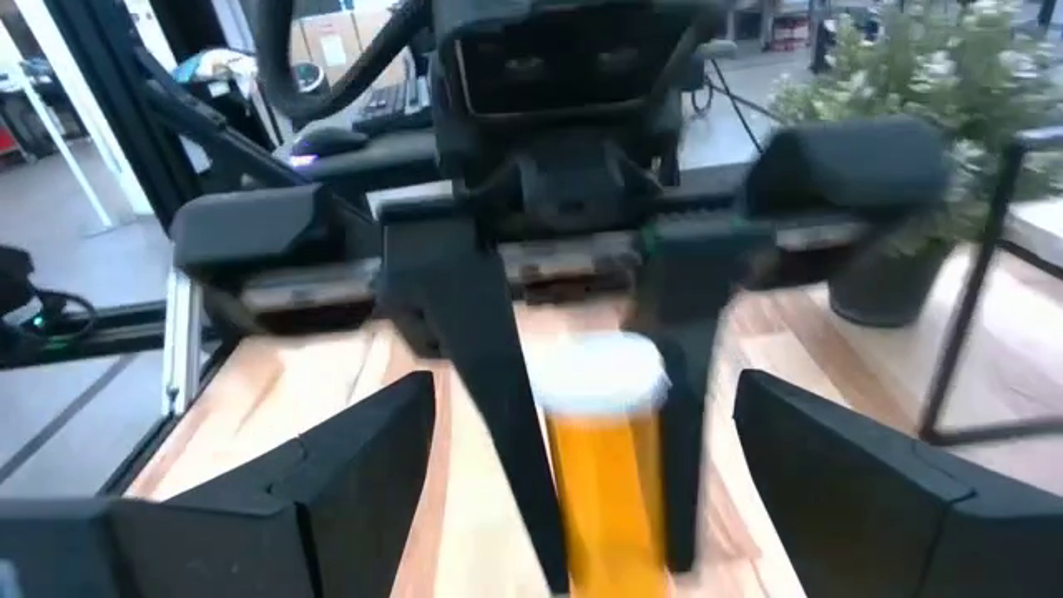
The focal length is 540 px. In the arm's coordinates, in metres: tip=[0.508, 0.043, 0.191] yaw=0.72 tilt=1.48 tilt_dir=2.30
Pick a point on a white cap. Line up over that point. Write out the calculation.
White cap: at (600, 372)
Where the gripper would land: (591, 391)
Offset right in the image ≈ 0.002 m
Offset up in the image ≈ -0.001 m
Image right, in the arm's axes = (cos(yaw), sin(yaw)) = (cos(0.72), sin(0.72)) = (0.752, 0.659)
Image up, in the arm's axes = (-sin(yaw), cos(yaw)) = (-0.659, 0.752)
Move = offset right × image right + offset up × image up = 0.002 × (0.752, 0.659) + (-0.001) × (-0.659, 0.752) = (0.002, 0.001) m
Target = tip + move = (0.508, 0.043) + (0.002, 0.001) = (0.510, 0.044) m
Distance to move = √(0.002² + 0.001²) = 0.002 m
Lined up to begin with (within 0.02 m)? 0.002 < 0.02, so yes
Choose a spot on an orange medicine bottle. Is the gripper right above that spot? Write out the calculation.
Orange medicine bottle: at (607, 474)
Where the gripper would land: (591, 391)
Offset right in the image ≈ 0.001 m
Offset up in the image ≈ -0.010 m
Image right, in the arm's axes = (cos(yaw), sin(yaw)) = (cos(0.72), sin(0.72)) = (0.752, 0.659)
Image up, in the arm's axes = (-sin(yaw), cos(yaw)) = (-0.659, 0.752)
Move = offset right × image right + offset up × image up = 0.001 × (0.752, 0.659) + (-0.010) × (-0.659, 0.752) = (0.007, -0.007) m
Target = tip + move = (0.508, 0.043) + (0.007, -0.007) = (0.515, 0.036) m
Distance to move = √(0.007² + (-0.007)²) = 0.010 m
Lined up (within 0.02 m)? 0.010 < 0.02, so yes
